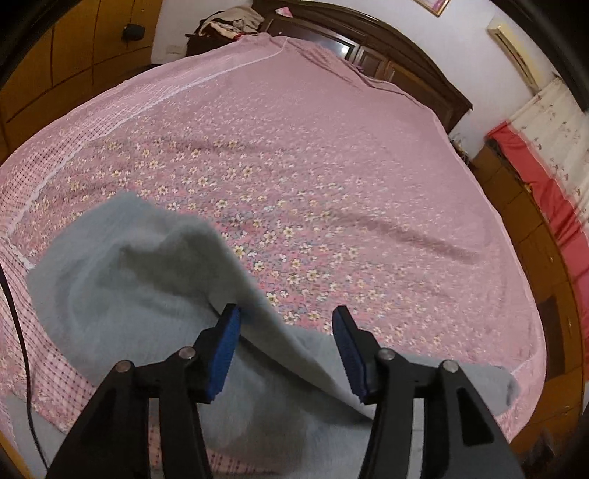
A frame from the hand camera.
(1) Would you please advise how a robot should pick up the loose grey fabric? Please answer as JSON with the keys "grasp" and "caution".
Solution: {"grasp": "Pinch a raised fold of the fabric between the fingers and lift slowly", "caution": "Avoid catching the patterned cloth underneath"}
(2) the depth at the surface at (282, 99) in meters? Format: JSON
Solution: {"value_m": 0.426}
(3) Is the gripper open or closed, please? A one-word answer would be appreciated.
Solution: Open
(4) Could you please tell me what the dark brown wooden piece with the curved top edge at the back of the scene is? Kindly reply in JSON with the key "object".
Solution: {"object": "headboard"}
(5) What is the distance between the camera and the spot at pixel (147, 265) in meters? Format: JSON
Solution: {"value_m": 0.141}
